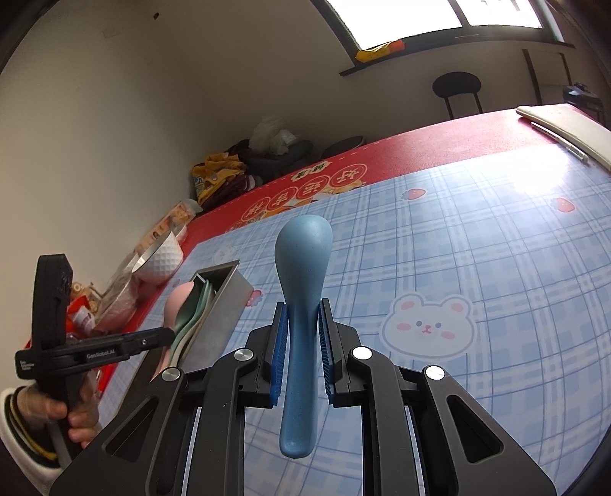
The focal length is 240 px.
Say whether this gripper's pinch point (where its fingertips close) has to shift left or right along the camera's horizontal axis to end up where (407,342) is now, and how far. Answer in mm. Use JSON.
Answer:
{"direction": "right", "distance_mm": 68}

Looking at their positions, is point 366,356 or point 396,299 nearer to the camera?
point 366,356

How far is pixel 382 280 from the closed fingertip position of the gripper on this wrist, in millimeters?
88

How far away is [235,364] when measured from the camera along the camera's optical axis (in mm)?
73

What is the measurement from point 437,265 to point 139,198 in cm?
102.0

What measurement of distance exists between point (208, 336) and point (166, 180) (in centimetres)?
96.8

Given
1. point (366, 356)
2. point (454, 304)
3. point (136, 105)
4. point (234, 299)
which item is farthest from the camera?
point (136, 105)

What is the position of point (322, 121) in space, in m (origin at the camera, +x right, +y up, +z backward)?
(0.109, 0.676, -1.067)

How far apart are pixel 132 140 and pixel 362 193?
3.387ft

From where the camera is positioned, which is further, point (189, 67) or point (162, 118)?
point (189, 67)

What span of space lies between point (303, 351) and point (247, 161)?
1.038 metres

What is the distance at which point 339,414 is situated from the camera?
12.1 centimetres

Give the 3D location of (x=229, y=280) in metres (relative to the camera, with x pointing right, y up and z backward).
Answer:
(-0.075, -0.028, -0.239)

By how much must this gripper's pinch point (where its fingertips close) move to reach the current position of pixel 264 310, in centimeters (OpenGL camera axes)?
(-3.9, -2.1, -10.6)

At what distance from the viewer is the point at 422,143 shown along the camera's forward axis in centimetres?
33.6

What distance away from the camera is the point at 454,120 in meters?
0.344

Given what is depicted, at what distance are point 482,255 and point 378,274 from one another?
3.59 inches

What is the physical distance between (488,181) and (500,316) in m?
0.168

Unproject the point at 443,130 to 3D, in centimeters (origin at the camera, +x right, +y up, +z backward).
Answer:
(26.2, 22.7, -33.4)

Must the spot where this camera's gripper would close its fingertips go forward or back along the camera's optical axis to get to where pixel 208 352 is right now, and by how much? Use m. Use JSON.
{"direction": "forward", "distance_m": 0.070}

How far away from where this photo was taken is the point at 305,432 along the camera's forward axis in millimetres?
82

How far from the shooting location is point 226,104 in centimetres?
112.5

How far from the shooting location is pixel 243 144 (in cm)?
111.2

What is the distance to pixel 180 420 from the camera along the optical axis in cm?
5.4

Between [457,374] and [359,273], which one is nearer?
[457,374]

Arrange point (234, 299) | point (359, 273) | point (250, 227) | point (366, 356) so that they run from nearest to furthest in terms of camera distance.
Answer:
point (366, 356) < point (359, 273) < point (234, 299) < point (250, 227)

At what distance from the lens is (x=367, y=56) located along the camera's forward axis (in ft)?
2.519
